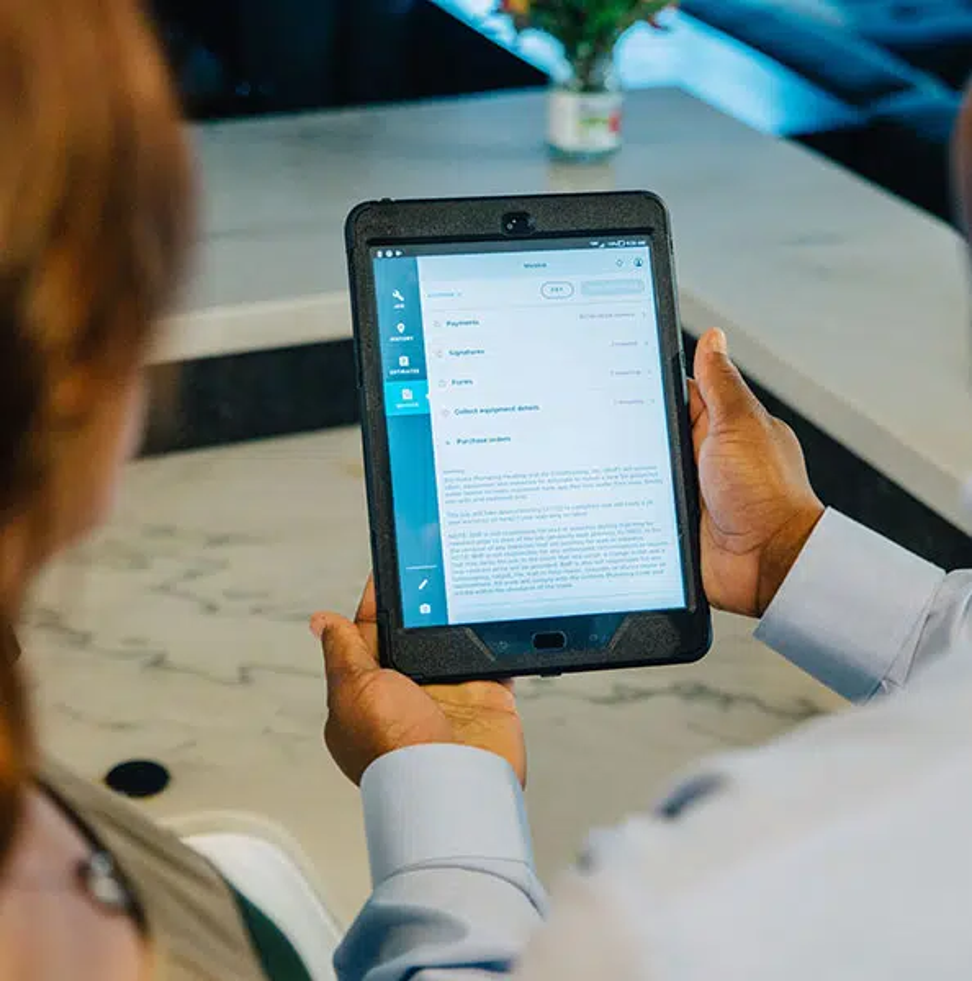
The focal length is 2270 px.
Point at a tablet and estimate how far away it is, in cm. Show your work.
Location: (527, 435)
Endpoints: (498, 200), (553, 671)
Apparent size = sqrt((553 - 498)^2 + (671 - 200)^2) = 474 px
Physical size: about 22.0 cm
Distance from the camera = focal length * physical size / apparent size = 2270 * 22.0 / 474 = 105.4 cm
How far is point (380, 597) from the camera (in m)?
1.038
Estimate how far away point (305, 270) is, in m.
1.410
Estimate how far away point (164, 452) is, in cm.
142.6
